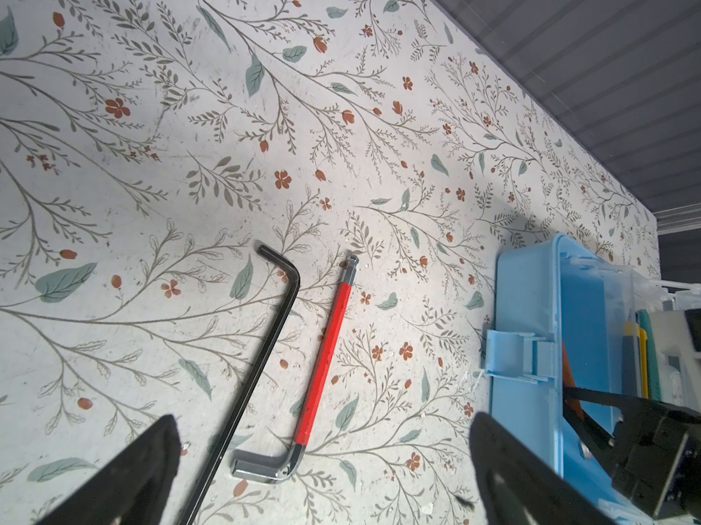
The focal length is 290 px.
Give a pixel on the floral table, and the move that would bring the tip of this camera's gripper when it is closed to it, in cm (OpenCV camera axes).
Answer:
(84, 182), offset (-16.9, -10.1, 8.8)

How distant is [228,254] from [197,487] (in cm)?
15.2

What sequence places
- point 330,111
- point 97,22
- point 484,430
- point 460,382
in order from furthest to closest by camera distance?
point 460,382 > point 330,111 > point 97,22 > point 484,430

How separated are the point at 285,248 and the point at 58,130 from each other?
170 millimetres

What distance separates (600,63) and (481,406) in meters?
0.526

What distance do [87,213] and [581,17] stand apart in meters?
0.637

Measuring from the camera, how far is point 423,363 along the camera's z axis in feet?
1.033

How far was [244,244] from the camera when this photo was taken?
0.768ft

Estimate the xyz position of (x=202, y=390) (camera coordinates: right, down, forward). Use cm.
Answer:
(-10.7, 8.6, 20.3)

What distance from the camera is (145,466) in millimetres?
72

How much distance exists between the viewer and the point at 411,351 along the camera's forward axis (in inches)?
12.17

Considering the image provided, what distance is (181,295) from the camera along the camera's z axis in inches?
8.04

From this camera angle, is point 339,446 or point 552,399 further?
point 552,399

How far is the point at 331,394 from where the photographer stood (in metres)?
0.256

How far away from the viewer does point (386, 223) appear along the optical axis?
12.48 inches

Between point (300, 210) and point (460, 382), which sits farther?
point (460, 382)

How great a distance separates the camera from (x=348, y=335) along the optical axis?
0.896ft

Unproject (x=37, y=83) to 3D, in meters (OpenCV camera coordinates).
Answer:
(-0.206, -0.110, 0.175)
